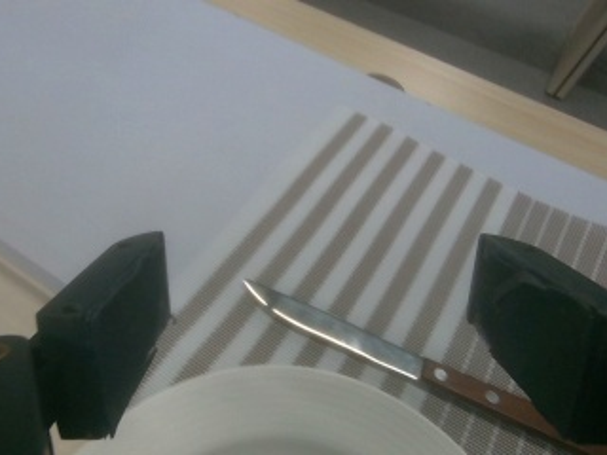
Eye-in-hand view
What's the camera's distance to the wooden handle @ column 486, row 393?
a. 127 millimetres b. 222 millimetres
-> b
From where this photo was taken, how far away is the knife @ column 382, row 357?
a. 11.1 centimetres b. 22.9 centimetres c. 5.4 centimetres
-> b
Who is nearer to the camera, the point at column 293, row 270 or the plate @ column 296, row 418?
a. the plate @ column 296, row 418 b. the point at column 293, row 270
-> a
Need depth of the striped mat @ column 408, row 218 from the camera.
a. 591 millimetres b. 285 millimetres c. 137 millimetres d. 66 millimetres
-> b
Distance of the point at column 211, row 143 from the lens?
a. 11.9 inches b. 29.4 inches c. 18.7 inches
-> a
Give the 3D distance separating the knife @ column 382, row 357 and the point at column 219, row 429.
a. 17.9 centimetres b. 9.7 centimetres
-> b
